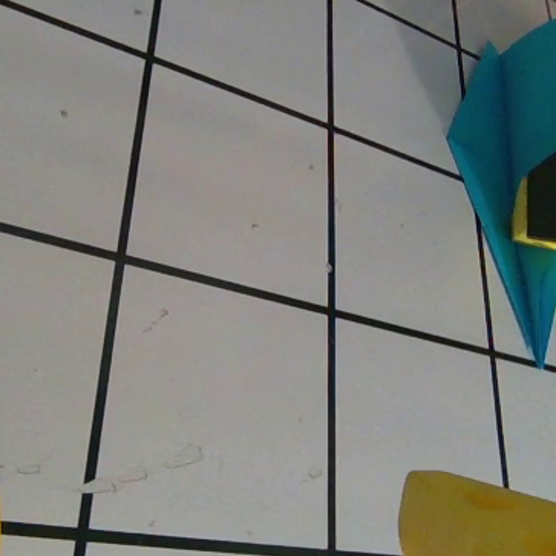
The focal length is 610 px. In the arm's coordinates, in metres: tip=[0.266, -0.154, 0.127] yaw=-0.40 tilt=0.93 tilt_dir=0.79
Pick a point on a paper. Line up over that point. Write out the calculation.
Paper: at (516, 115)
Where the gripper would land: (29, 508)
Gap right in the image ≈ 0.268 m
Gap up in the image ≈ 0.224 m
Image right, in the arm's axes = (cos(yaw), sin(yaw)) = (cos(-0.40), sin(-0.40)) = (0.921, -0.389)
Image up, in the arm's axes = (-sin(yaw), cos(yaw)) = (0.389, 0.921)
Move = gap right × image right + gap up × image up = 0.268 × (0.921, -0.389) + 0.224 × (0.389, 0.921) = (0.334, 0.102) m
Target = tip + move = (0.266, -0.154) + (0.334, 0.102) = (0.600, -0.052) m
Distance to move = √(0.334² + 0.102²) = 0.349 m
Lined up already (within 0.02 m)? 0.349 ≥ 0.02, so no
